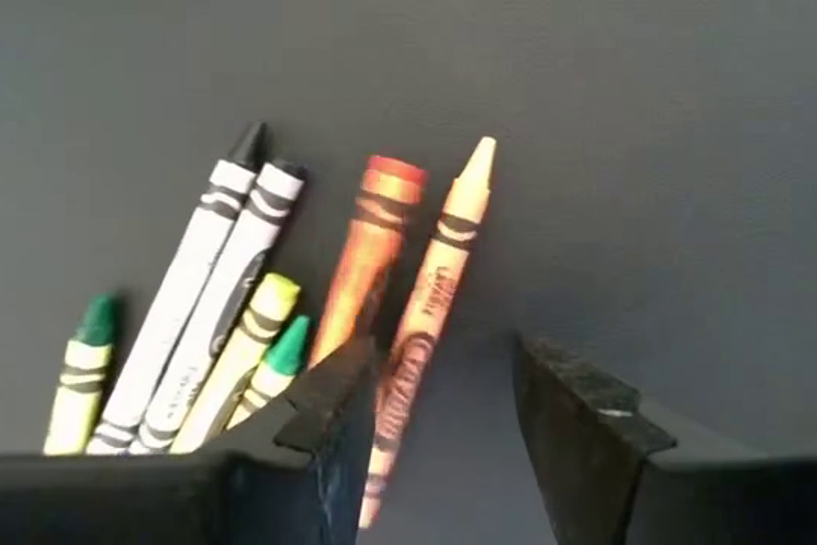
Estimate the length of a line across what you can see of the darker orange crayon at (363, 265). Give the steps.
Real span ≈ 1.1 cm
Edges: (339, 258), (388, 273)
Span in the image = √((388 - 339)² + (273 - 258)²) = 51 px
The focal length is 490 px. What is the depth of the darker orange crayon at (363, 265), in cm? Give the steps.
Depth = focal length × real span / span in the image = 490 × 1.1 / 51 = 10.6 cm
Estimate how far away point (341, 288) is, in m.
0.11
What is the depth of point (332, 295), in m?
0.11
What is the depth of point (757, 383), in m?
0.11
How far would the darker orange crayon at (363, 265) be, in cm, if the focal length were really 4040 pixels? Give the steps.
Depth = focal length × real span / span in the image = 4040 × 1.1 / 51 = 87.1 cm
